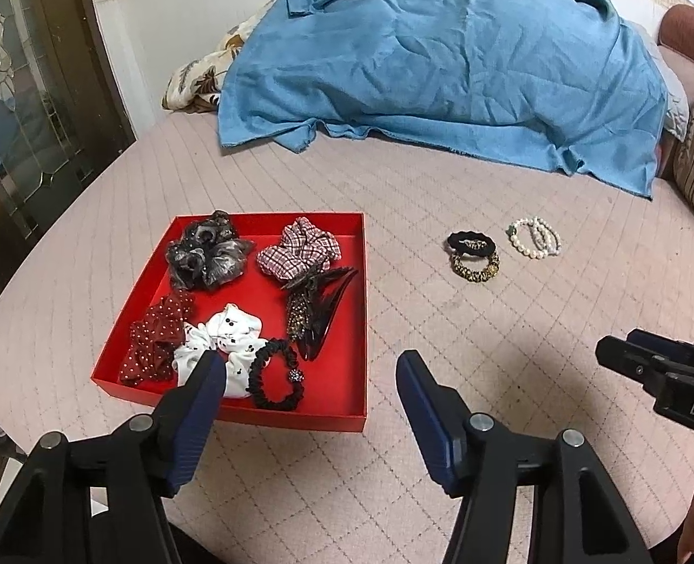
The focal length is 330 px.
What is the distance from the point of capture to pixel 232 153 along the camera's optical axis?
553mm

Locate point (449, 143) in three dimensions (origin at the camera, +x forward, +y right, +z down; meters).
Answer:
(0.549, 0.193, -0.250)

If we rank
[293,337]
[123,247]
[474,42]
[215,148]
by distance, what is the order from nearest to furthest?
[293,337]
[123,247]
[474,42]
[215,148]

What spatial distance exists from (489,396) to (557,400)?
72 millimetres

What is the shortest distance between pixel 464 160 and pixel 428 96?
137mm

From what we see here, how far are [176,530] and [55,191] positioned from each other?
1.03m

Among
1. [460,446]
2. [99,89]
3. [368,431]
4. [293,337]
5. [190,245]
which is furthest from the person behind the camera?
[99,89]

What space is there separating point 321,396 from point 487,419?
198 mm

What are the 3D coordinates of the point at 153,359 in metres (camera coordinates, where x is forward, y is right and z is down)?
(0.231, -0.155, 0.065)

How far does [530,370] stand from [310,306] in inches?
8.42

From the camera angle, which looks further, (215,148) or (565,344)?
(215,148)

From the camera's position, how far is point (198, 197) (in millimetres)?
464

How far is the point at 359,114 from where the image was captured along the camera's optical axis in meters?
0.58

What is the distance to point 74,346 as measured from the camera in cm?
27.9

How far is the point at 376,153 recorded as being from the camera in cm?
53.9

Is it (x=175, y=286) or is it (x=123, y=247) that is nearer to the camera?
(x=175, y=286)

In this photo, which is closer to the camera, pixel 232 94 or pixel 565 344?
pixel 565 344

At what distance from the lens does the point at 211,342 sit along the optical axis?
25.9 cm

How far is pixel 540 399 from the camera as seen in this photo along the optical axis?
0.25 metres

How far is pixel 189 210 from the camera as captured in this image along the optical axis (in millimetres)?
442

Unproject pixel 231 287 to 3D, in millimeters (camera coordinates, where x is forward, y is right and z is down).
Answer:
(334, -121, 7)

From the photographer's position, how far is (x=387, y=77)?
20.18 inches

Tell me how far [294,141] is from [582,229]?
0.50 meters
